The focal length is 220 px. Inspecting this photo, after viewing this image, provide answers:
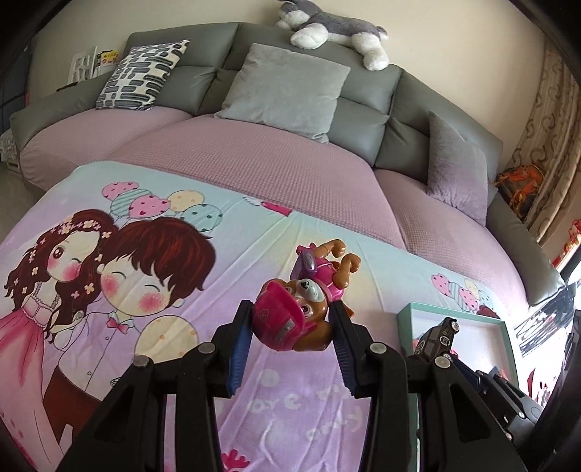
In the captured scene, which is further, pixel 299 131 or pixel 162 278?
pixel 299 131

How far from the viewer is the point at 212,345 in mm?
76

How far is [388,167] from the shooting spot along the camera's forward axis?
834mm

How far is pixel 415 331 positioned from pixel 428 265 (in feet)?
0.593

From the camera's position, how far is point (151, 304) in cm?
18.9

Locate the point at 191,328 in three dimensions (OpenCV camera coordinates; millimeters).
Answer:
(-94, 75, 190)

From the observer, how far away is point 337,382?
0.628 feet

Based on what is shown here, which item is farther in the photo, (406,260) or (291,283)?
(406,260)

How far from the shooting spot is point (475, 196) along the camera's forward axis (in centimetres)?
68.6

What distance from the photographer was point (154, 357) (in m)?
0.159

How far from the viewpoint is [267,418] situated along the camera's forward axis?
153 millimetres

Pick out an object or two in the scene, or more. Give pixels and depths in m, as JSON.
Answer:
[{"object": "cartoon blanket", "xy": [254, 225], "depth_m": 0.311}]

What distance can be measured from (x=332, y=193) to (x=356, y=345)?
42.1 centimetres

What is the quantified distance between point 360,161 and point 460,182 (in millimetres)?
435

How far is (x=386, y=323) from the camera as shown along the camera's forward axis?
255 mm

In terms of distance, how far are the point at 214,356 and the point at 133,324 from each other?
0.536 ft

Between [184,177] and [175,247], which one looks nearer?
[175,247]

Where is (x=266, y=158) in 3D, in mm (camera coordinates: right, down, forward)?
(-53, -213, 486)
